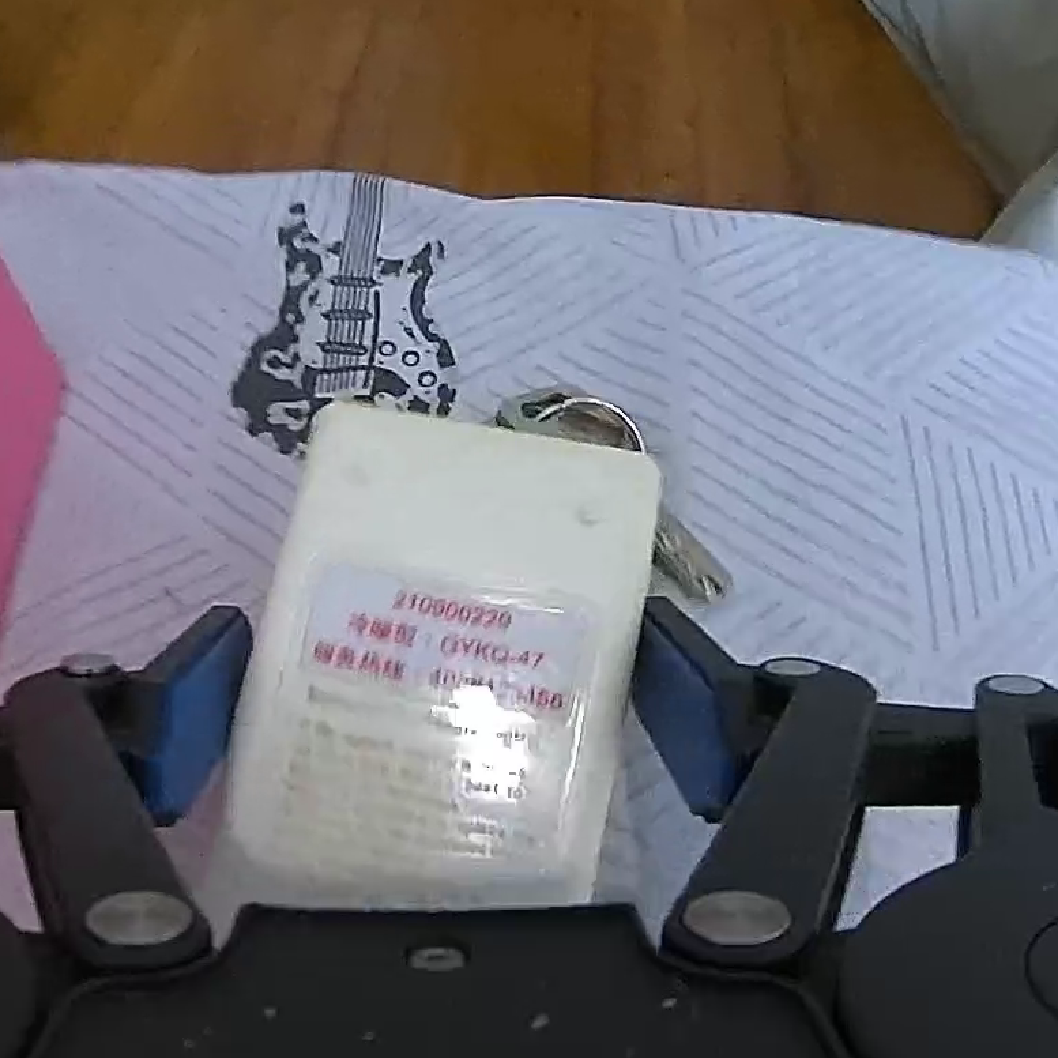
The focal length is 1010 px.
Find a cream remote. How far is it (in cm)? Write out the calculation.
Location: (450, 666)
Edge pixels: (255, 644), (626, 704)
Size in pixels = √((626 − 255)² + (704 − 644)²) = 376 px
Actual size ≈ 4.5 cm
Distance from the camera = focal length × actual size ÷ size in pixels = 1010 × 4.5 ÷ 376 = 12.1 cm
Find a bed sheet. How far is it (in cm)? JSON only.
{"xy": [994, 435], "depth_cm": 20.5}
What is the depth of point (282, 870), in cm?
10.9
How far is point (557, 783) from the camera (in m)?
0.112
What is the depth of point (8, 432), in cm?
20.1
